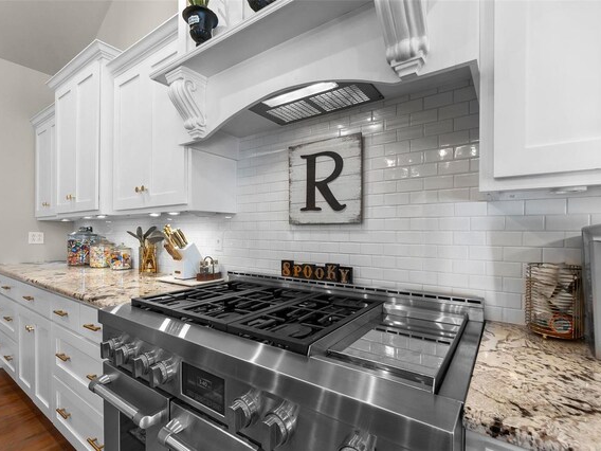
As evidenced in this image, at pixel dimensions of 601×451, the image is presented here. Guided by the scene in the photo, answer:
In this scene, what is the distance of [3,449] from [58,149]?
7.65 ft

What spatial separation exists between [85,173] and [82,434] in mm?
1889

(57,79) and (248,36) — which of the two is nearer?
(248,36)

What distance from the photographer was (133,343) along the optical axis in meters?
1.18

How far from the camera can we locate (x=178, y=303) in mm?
1324

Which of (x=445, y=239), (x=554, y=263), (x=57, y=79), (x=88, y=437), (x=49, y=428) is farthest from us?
(x=57, y=79)

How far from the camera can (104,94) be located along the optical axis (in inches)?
91.4

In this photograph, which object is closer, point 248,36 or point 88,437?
point 248,36

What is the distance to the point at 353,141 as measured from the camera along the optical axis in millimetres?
1431

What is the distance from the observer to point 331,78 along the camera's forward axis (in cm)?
109

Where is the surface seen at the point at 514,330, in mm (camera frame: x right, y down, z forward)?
(719, 353, 989)

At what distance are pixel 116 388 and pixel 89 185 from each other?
72.8 inches

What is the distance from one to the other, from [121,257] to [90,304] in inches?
47.3

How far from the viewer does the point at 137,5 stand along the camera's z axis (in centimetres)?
281

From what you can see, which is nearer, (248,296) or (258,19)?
(258,19)

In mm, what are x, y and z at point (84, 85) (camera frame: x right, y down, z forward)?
(-1761, -1143, 2510)

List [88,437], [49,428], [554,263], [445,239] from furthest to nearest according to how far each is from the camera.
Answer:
[49,428], [88,437], [445,239], [554,263]

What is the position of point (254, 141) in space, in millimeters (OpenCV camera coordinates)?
(-280, -516, 1859)

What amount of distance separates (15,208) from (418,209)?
4.01 meters

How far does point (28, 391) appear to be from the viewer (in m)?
2.31

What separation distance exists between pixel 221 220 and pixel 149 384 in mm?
1094

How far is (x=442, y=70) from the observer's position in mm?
881

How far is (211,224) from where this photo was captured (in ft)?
6.82
